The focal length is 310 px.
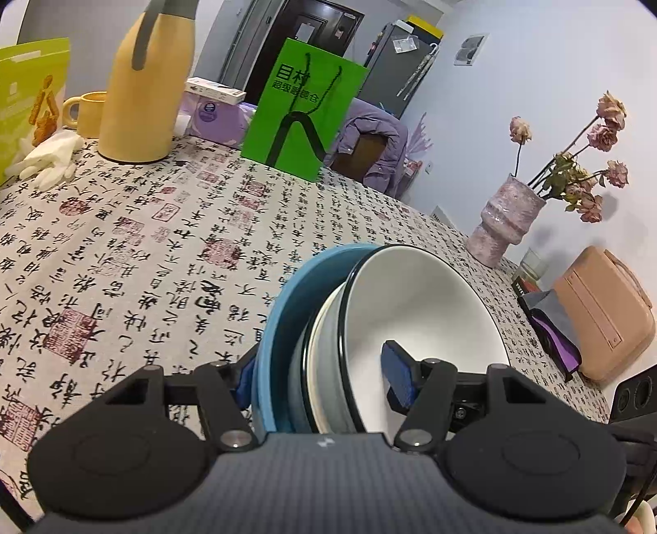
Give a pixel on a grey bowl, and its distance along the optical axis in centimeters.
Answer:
[325,370], 10.7 centimeters

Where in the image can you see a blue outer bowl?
[273, 329]

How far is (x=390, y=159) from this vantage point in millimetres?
1251

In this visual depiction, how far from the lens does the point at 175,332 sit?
24.7 centimetres

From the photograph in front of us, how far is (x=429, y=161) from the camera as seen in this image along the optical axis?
80.47 inches

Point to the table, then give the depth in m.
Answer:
(164,247), 0.320 m

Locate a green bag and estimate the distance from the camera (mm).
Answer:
(304, 107), 563 mm

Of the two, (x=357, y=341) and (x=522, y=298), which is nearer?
(x=357, y=341)

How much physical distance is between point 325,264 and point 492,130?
1.76m

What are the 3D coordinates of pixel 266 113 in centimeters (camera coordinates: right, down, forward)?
(-12.6, -33.0, 56.8)

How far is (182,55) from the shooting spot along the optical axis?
35.3 cm

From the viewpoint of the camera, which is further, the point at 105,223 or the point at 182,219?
the point at 182,219

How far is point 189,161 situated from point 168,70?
0.18 metres

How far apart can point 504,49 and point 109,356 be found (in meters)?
2.36

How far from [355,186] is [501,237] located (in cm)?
40.9

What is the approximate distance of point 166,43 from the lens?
1.030 feet

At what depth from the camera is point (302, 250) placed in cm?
43.4

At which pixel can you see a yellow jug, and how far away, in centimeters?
(144, 90), 34.6 centimeters

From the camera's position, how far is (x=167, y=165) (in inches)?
18.16

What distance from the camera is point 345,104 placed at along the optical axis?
56.3 cm

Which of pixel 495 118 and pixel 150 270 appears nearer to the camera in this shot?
pixel 150 270

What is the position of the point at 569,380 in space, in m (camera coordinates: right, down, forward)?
(0.545, 0.242, 0.498)

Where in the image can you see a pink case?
(604,316)
